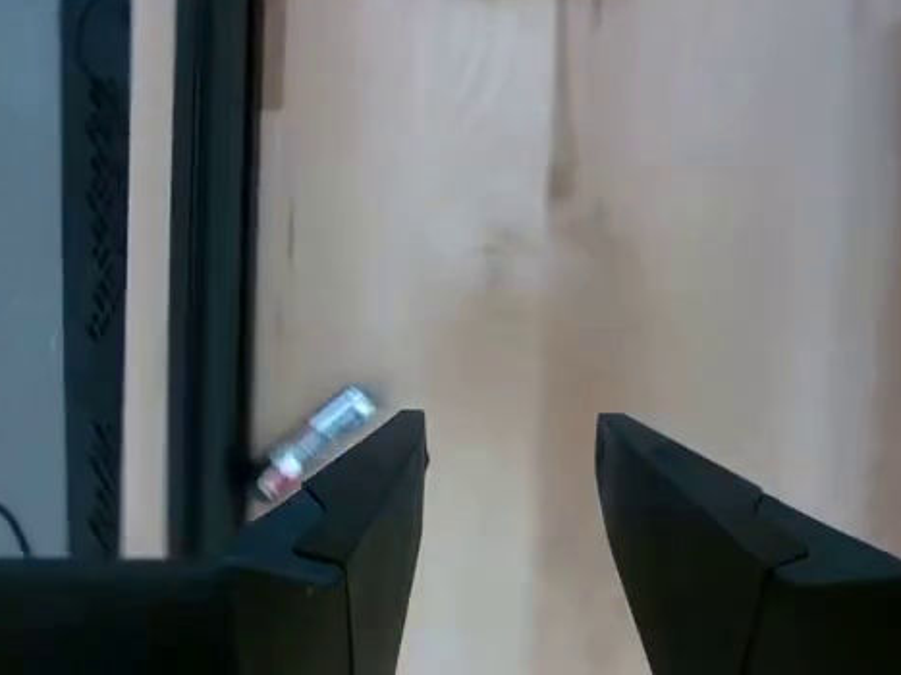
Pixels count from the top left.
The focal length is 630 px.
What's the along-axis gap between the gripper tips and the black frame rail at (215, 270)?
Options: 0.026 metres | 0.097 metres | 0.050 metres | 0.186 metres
0.097 metres

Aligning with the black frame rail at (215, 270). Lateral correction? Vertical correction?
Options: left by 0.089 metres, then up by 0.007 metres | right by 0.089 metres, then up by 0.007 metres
left by 0.089 metres, then up by 0.007 metres

